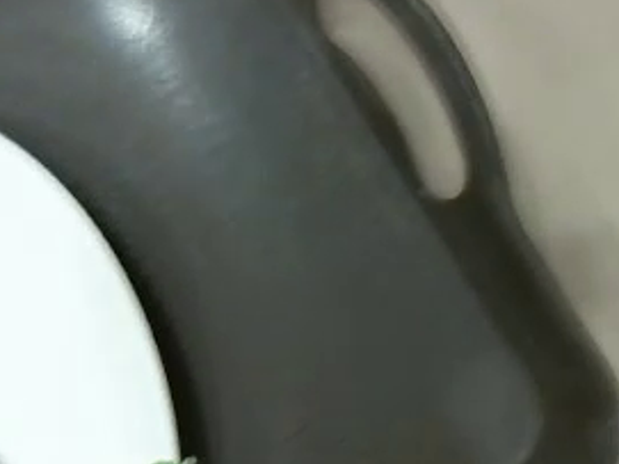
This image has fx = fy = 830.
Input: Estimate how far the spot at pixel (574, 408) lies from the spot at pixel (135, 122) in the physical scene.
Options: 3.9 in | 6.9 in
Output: 6.9 in
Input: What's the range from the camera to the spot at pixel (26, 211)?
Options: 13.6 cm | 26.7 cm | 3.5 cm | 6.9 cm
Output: 26.7 cm
